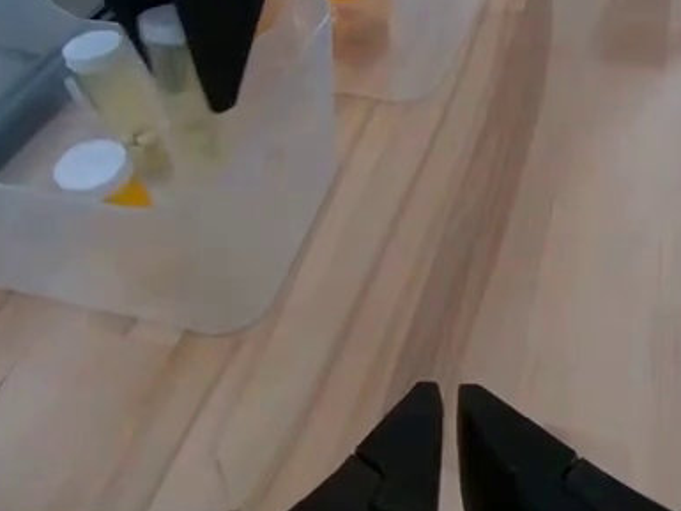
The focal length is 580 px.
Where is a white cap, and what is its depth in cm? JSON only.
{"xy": [92, 170], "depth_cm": 20.4}
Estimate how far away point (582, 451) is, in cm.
20.6
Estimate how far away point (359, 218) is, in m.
0.28
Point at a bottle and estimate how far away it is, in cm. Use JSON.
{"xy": [105, 64], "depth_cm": 25.0}
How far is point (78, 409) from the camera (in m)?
0.22
